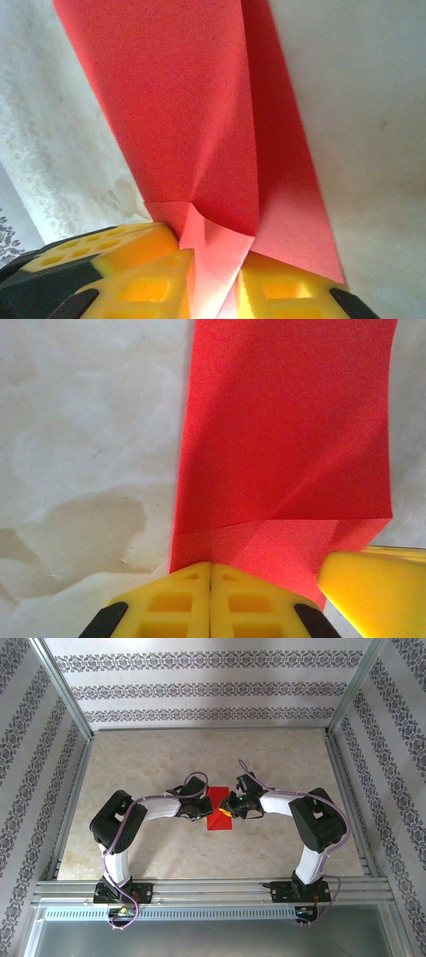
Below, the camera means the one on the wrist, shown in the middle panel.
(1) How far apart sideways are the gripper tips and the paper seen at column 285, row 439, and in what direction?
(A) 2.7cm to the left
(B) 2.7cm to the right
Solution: B
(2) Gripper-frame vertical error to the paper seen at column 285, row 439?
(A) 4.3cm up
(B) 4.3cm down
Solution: A
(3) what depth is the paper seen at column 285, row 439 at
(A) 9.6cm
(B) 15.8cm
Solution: A
